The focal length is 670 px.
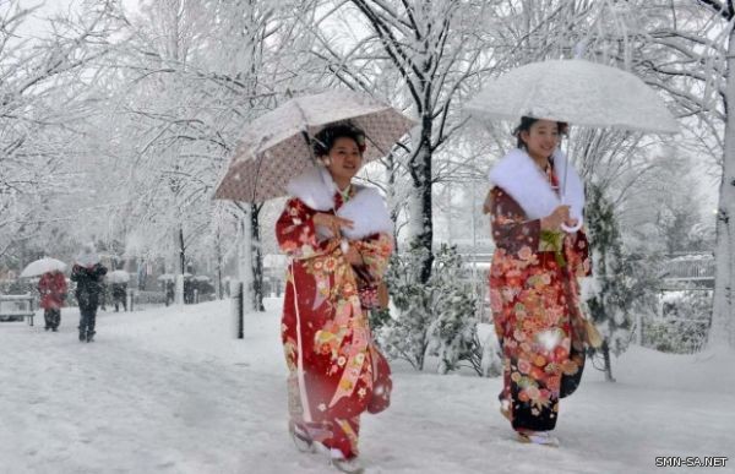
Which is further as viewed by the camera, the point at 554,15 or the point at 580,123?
the point at 554,15

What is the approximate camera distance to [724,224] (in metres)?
7.18

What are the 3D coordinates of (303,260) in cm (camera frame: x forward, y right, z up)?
(359, -34, -12)

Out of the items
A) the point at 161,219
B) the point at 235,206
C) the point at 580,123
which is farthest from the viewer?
the point at 161,219

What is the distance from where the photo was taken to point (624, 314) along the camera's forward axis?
5.97 metres

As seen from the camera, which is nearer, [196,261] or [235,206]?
[235,206]

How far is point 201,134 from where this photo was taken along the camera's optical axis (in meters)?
9.41

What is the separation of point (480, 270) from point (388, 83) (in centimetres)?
1464

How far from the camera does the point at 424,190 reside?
7.35 metres

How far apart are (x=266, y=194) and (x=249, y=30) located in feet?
11.5

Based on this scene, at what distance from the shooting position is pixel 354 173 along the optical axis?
3.69 m

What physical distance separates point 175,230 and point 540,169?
16.7m

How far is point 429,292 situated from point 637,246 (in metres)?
5.22

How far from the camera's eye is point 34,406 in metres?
5.29

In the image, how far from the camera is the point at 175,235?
20672 mm

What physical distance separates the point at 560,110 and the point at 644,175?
60.0 ft

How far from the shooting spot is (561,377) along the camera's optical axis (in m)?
3.87

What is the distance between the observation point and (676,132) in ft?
11.3

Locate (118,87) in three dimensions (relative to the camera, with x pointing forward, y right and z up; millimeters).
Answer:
(8773, -3254, 1951)

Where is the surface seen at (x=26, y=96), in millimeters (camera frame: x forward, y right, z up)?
(9539, -4842, 1999)

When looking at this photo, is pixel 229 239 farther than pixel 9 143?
Yes

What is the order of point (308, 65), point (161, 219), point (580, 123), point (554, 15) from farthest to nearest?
point (161, 219), point (308, 65), point (554, 15), point (580, 123)

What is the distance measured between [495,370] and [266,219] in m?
10.8
